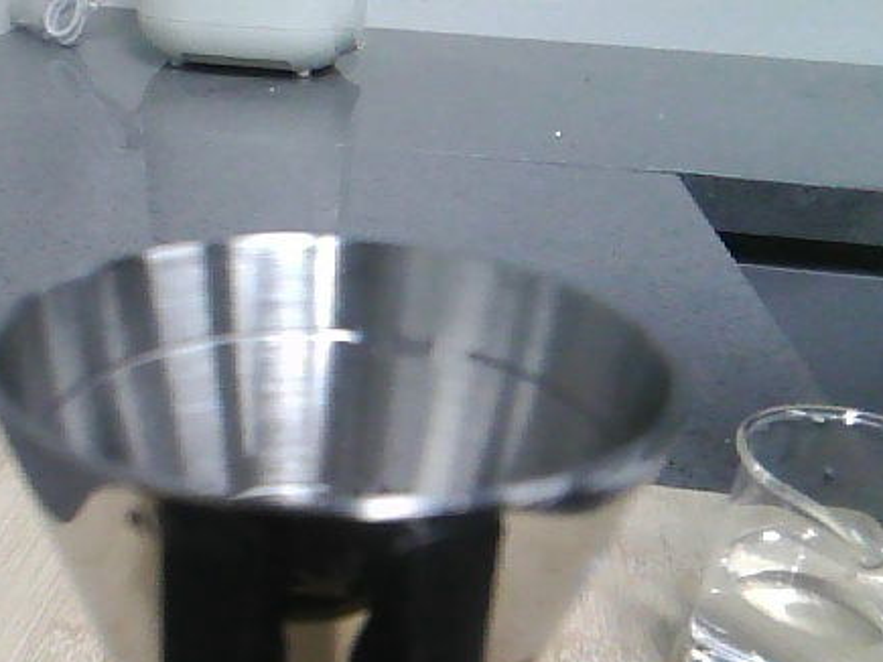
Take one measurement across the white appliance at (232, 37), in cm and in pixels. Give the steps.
Real size ≈ 19.7 cm
Edges: (147, 37), (360, 37)
Size in pixels = 360 − 147 = 213 px
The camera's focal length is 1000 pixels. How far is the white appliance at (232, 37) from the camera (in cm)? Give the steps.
Distance = focal length × real size / size in pixels = 1000 × 19.7 / 213 = 92.5 cm
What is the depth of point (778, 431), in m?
0.219
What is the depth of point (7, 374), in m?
0.071
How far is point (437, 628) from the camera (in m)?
0.061
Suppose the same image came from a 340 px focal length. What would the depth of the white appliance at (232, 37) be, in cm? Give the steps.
Distance = focal length × real size / size in pixels = 340 × 19.7 / 213 = 31.4 cm
